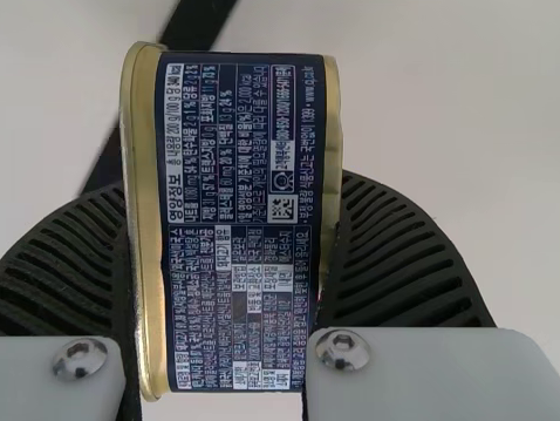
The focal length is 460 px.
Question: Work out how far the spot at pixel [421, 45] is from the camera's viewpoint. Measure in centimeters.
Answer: 22.0 centimeters.

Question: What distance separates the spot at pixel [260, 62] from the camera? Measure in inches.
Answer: 3.8 inches.

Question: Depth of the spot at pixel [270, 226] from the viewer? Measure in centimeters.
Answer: 10.0 centimeters.

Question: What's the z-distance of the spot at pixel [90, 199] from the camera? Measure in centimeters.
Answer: 10.8 centimeters.

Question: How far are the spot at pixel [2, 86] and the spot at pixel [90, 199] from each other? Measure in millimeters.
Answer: 137 millimeters.

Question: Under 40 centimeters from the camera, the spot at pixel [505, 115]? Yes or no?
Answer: Yes.

